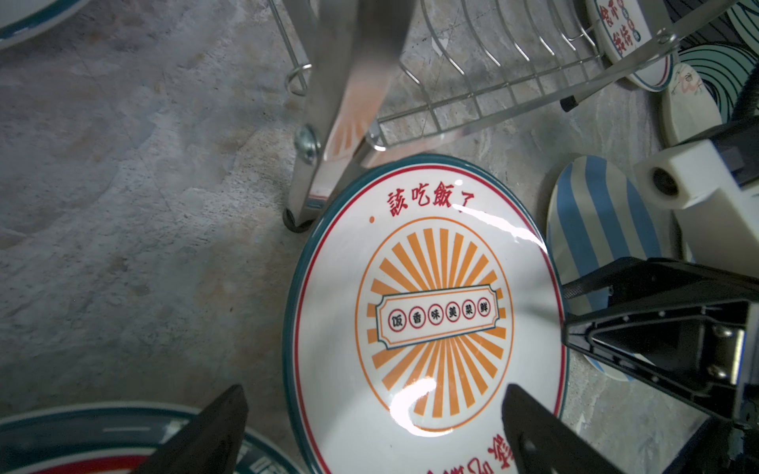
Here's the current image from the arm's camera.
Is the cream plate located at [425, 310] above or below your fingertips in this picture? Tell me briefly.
In the picture, the cream plate located at [425, 310] is above the fingertips.
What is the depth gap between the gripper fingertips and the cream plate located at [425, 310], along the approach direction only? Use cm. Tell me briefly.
Looks like 7.0cm.
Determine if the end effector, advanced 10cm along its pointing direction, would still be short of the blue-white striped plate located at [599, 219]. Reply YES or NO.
YES.
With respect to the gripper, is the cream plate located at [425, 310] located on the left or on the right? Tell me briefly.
I'd say right.
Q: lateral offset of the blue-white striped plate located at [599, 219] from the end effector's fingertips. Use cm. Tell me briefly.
Best guess: 23.8cm right.
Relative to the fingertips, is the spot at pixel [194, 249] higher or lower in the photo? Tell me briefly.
The spot at pixel [194, 249] is higher in the photo.
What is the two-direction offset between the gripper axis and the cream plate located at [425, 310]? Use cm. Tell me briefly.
Move the gripper 3.3cm right and 2.2cm down.
